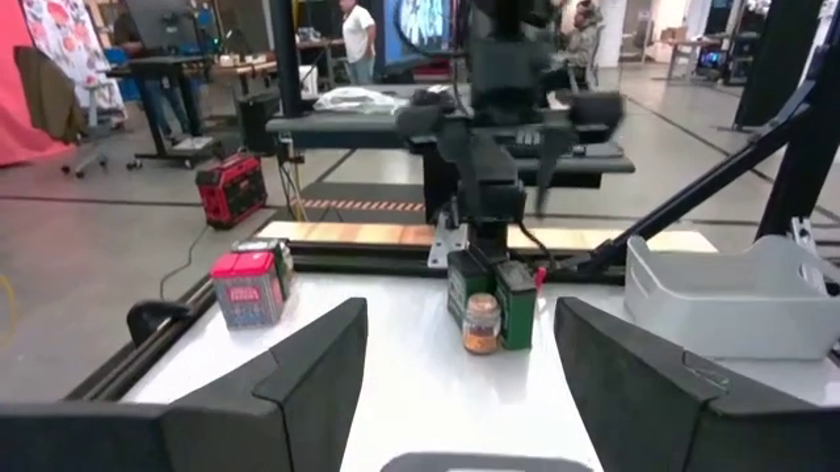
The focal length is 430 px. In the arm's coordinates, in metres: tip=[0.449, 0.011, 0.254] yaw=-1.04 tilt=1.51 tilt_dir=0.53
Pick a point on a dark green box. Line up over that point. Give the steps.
Dark green box: pixel (516, 304)
Spot straight below the gripper: below the image
Gap right in the image ≈ 0.083 m
Gap up in the image ≈ 0.283 m
Image right, in the arm's axes = (cos(yaw), sin(yaw)) = (cos(-1.04), sin(-1.04)) = (0.506, -0.862)
Image up, in the arm's axes = (-sin(yaw), cos(yaw)) = (0.862, 0.506)
Move = gap right · image right + gap up · image up = 0.083 · (0.506, -0.862) + 0.283 · (0.862, 0.506) = (0.286, 0.072) m
Target = tip + move = (0.449, 0.011) + (0.286, 0.072) = (0.735, 0.083) m
Length of the move = √(0.286² + 0.072²) = 0.295 m
Lined up to begin with (within 0.02 m)? 0.295 ≥ 0.02, so no
